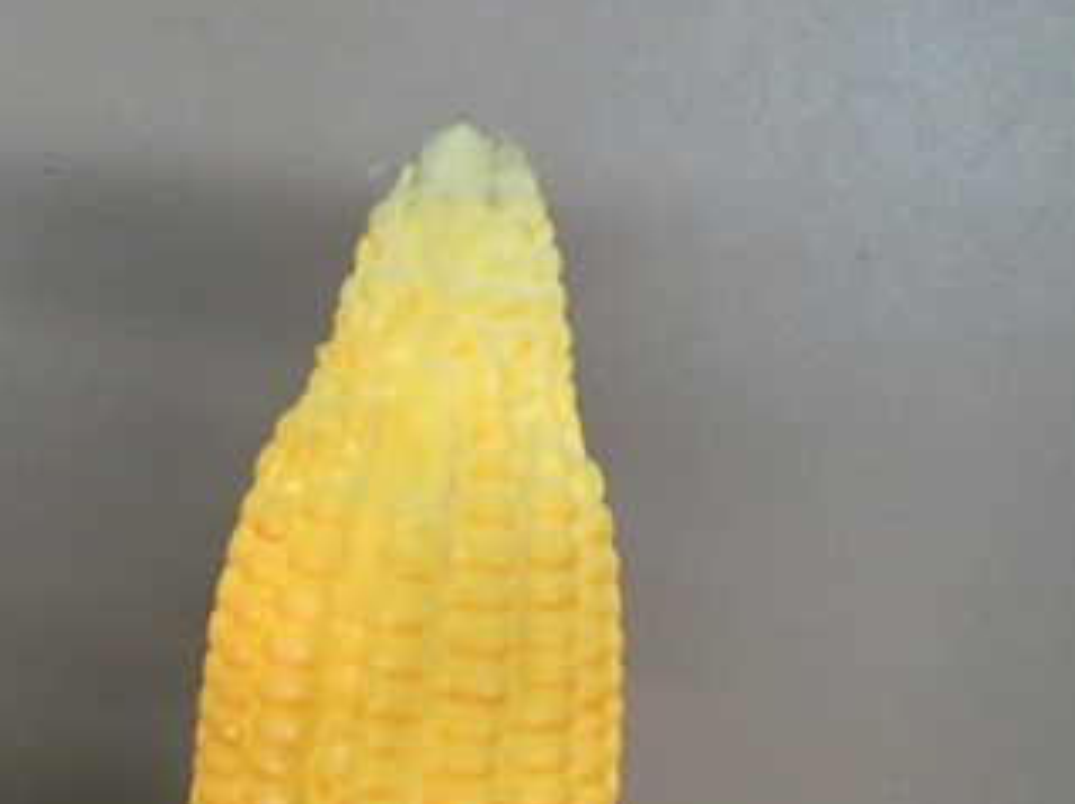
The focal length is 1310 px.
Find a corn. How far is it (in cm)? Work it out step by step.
Position in the image: (403, 785)
Edges: (205, 679), (619, 717)
Size in pixels = √((619 − 205)² + (717 − 679)²) = 416 px
True size ≈ 3.9 cm
Distance = focal length × true size / size in pixels = 1310 × 3.9 / 416 = 12.3 cm
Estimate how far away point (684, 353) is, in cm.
30.7
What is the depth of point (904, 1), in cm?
28.6
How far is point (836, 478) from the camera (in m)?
0.31
